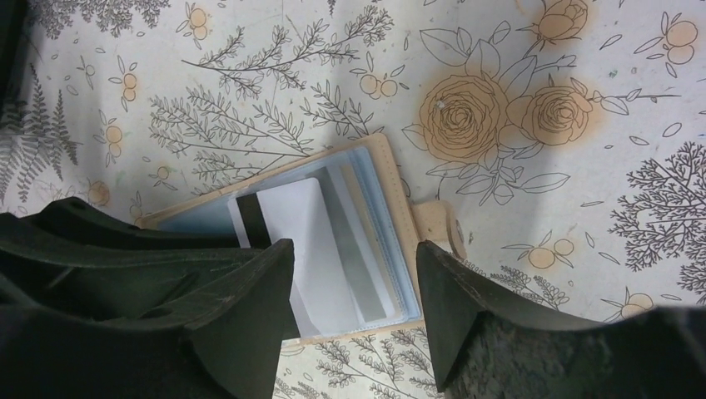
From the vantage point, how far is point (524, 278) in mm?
176

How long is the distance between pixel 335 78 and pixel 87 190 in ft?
0.62

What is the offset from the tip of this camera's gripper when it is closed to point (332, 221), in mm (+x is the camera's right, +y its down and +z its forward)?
(-12, -9, 41)

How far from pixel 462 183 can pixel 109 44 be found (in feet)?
0.73

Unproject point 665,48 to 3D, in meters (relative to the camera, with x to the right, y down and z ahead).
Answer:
(0.125, -0.063, 0.145)

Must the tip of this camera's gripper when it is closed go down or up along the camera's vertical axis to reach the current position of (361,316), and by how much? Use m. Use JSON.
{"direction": "down", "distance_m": 0.043}

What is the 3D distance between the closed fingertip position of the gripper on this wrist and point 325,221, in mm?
45

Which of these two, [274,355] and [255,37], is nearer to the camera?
[274,355]

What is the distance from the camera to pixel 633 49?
0.483 ft

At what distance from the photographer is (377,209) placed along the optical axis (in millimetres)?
189

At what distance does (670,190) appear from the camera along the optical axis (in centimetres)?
15.3

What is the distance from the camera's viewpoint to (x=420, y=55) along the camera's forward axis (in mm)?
170

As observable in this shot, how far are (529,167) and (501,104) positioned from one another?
32 mm

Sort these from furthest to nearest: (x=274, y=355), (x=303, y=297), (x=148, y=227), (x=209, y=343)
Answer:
(x=148, y=227)
(x=303, y=297)
(x=274, y=355)
(x=209, y=343)

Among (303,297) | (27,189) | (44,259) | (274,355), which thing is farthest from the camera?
(27,189)

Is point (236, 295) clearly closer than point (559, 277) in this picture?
Yes

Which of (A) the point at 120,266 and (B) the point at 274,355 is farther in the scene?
(A) the point at 120,266

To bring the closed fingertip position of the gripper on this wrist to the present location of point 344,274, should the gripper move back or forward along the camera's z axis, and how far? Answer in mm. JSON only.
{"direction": "forward", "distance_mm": 44}

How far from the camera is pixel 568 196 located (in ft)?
0.54

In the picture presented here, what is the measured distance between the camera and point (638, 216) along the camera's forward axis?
6.22 inches

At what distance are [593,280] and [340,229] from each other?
12.4cm

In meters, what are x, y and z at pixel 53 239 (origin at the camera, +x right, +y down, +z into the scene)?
(-0.136, 0.016, 0.159)

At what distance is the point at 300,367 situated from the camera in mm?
222

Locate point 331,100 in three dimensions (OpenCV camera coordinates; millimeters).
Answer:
(-13, -53, 186)

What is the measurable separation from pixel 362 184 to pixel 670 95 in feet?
0.45

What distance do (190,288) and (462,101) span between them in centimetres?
15.6

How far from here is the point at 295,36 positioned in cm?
18.5
